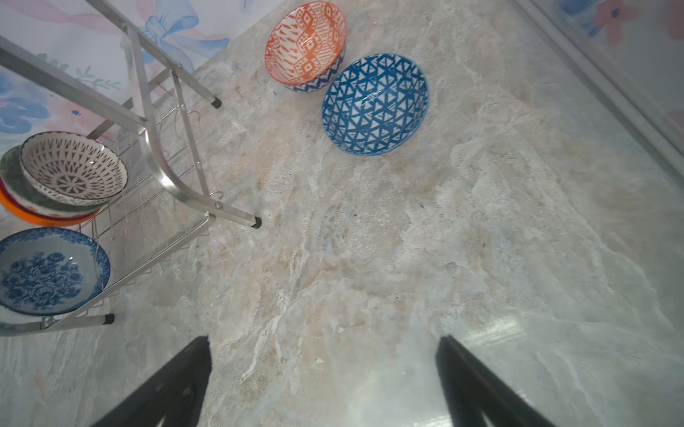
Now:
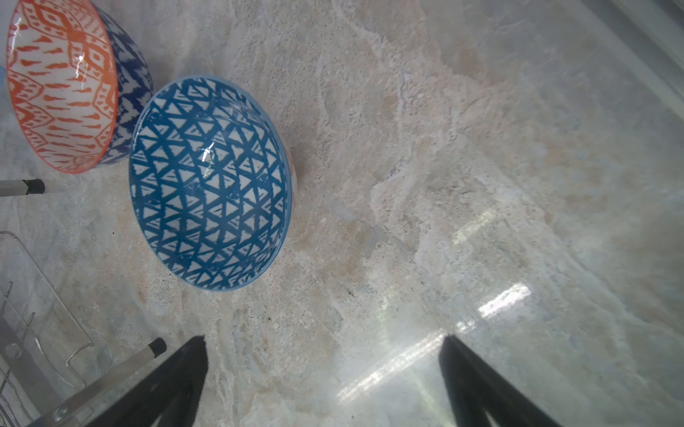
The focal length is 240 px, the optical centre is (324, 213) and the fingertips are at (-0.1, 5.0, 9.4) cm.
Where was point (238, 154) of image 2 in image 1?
[377, 108]
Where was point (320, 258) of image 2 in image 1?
[407, 181]
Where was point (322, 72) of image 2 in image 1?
[440, 83]
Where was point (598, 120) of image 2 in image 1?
[590, 135]
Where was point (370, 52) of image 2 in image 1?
[471, 80]
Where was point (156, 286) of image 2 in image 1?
[275, 180]
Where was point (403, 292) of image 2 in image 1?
[459, 210]
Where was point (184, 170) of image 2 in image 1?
[345, 105]
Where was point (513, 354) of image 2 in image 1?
[527, 263]
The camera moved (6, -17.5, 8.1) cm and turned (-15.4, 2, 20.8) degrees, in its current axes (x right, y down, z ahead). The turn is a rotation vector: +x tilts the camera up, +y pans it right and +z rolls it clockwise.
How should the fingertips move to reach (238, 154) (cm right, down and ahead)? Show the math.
Match in image 1: (377, 108)
Lens distortion: small
Without the rotation = (377, 108) rotated by (15.4, -2, -20.8) degrees = (316, 7)
Shift in y = 7 - 154 = -147 px
Pixels from centre = 7 - 213 = -206 px
Depth = (focal length * move down - pixels from centre * move ahead) / shift = (240 * (-17.5) - (-206) * 8.1) / (-147) = (-4200 - (-1668.6)) / (-147) = -2531.4 / (-147) = 17.2 cm
Right of the camera ~ -6.1 cm
Down from the camera ~ -4.0 cm
Offset = (right, down, depth) - fingertips = (-6.1, -4.0, 17.2) - (-0.1, 5.0, 9.4) = (-6.0, -9.0, 7.8) cm
Between the fingers? no
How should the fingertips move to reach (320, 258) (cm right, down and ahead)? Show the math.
Match in image 1: (407, 181)
Lens distortion: small
Without the rotation = (407, 181) rotated by (15.4, -2, -20.8) degrees = (375, 84)
Shift in y = 84 - 258 = -174 px
Pixels from centre = 84 - 213 = -129 px
Depth = (focal length * move down - pixels from centre * move ahead) / shift = (240 * (-17.5) - (-129) * 8.1) / (-174) = (-4200 - (-1044.9)) / (-174) = -3155.1 / (-174) = 18.1 cm
Right of the camera ~ -0.2 cm
Down from the camera ~ 3.2 cm
Offset = (right, down, depth) - fingertips = (-0.2, 3.2, 18.1) - (-0.1, 5.0, 9.4) = (-0.1, -1.8, 8.7) cm
Between the fingers? no
